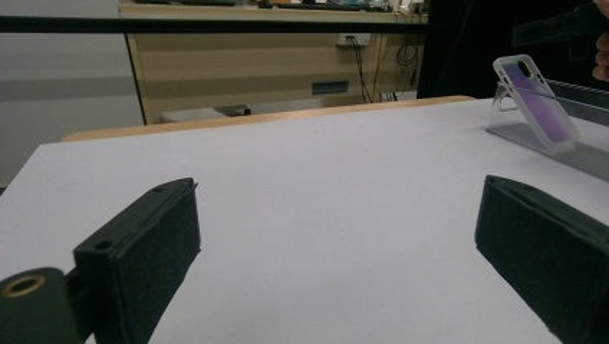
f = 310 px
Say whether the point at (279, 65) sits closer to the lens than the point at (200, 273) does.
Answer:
no
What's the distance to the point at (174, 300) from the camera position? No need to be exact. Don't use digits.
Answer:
nineteen centimetres
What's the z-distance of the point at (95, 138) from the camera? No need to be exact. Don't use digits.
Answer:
forty-five centimetres
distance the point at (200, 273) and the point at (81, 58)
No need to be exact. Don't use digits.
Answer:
one hundred thirty-four centimetres
